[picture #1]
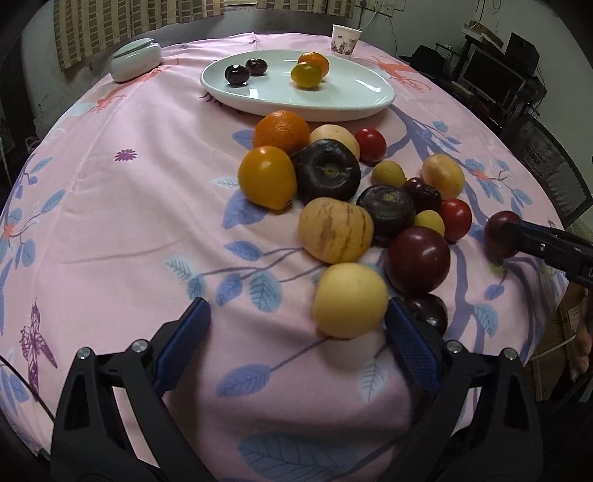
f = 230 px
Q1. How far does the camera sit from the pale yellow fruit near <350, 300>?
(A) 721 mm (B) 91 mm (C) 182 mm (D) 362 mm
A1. (B) 91 mm

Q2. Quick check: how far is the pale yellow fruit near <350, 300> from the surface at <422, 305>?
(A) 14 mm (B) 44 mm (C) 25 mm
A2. (B) 44 mm

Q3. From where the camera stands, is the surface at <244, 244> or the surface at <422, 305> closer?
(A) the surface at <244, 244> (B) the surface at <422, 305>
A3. (B) the surface at <422, 305>

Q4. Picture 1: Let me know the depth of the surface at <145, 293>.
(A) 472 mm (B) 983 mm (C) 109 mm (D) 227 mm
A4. (C) 109 mm

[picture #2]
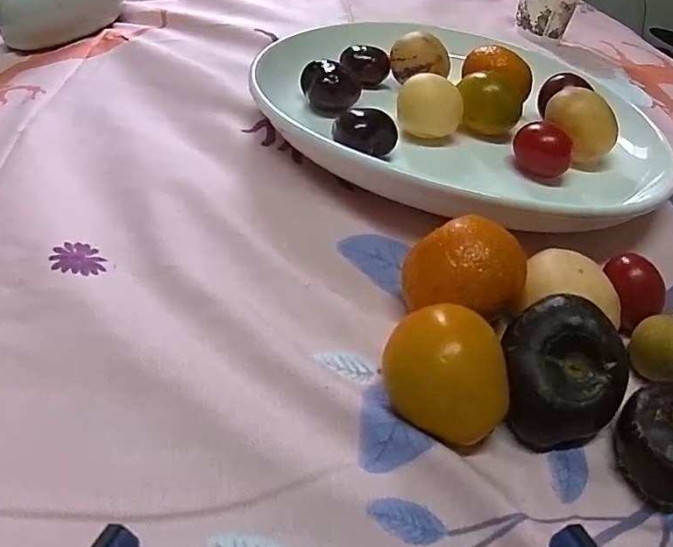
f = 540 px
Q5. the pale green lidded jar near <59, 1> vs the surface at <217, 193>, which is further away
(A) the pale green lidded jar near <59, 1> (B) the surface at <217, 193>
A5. (A) the pale green lidded jar near <59, 1>

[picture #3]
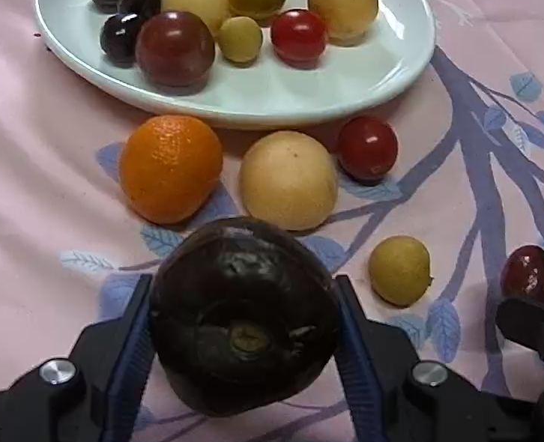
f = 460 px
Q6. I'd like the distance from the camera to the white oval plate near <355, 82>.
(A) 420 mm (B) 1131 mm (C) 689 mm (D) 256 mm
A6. (D) 256 mm

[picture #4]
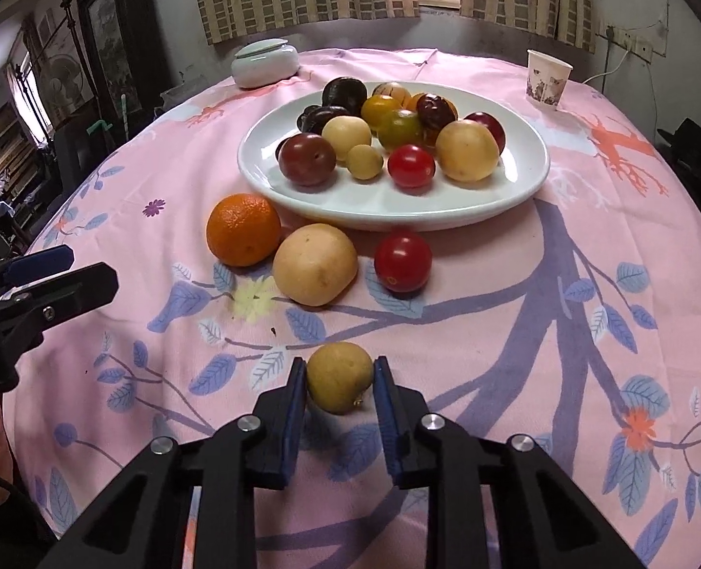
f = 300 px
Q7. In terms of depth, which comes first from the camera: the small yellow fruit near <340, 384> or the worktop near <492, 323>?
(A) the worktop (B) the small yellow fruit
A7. (B) the small yellow fruit

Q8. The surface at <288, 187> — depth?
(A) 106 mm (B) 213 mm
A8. (B) 213 mm

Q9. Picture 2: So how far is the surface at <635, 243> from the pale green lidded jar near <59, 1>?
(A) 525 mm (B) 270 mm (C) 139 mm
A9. (A) 525 mm

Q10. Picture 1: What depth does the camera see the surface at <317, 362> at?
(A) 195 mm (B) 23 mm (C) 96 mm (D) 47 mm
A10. (C) 96 mm

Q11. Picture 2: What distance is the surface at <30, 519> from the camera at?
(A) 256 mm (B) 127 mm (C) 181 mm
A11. (B) 127 mm

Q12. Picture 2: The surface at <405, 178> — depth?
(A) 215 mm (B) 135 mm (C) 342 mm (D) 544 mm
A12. (A) 215 mm

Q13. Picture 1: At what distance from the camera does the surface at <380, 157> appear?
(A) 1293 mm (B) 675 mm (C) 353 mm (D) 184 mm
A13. (D) 184 mm

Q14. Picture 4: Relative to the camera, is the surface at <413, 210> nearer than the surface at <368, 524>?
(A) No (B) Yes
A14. (A) No

